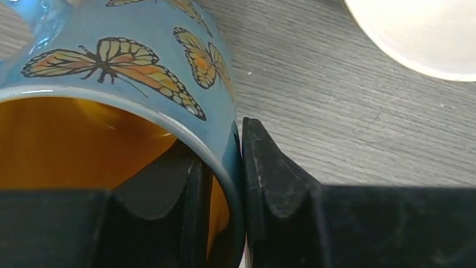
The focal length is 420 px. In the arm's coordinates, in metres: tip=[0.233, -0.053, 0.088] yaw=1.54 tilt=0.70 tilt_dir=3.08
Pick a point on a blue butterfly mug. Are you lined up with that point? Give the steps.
Blue butterfly mug: at (115, 85)
Going straight down, the gripper lands at: (222, 129)
Offset right in the image ≈ -0.024 m
Offset up in the image ≈ 0.026 m
Image right, in the arm's axes = (cos(yaw), sin(yaw)) = (cos(1.54), sin(1.54)) = (0.031, 1.000)
Image up, in the arm's axes = (-sin(yaw), cos(yaw)) = (-1.000, 0.031)
Move = offset right × image right + offset up × image up = -0.024 × (0.031, 1.000) + 0.026 × (-1.000, 0.031) = (-0.027, -0.023) m
Goal = tip + move = (0.233, -0.053) + (-0.027, -0.023) = (0.206, -0.076) m
Length of the move = √((-0.027)² + (-0.023)²) = 0.035 m
Lined up (within 0.02 m)? 0.035 ≥ 0.02, so no
